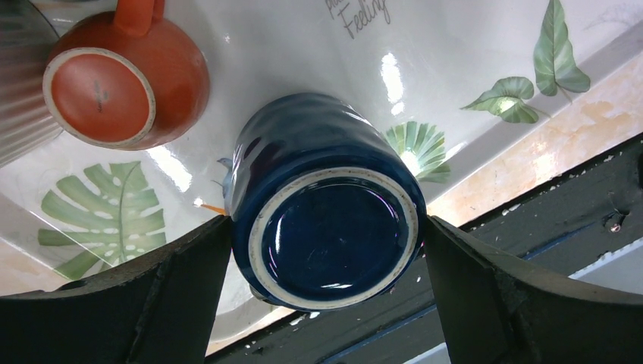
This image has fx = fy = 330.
point (377,64) z distance from camera - 194 mm
point (418,138) depth from viewpoint - 223 mm
point (250,233) camera distance - 121 mm
depth at point (271,215) - 120 mm
point (195,202) distance to camera - 207 mm
measured depth of point (215,258) - 126 mm
point (92,322) z distance from camera - 60 mm
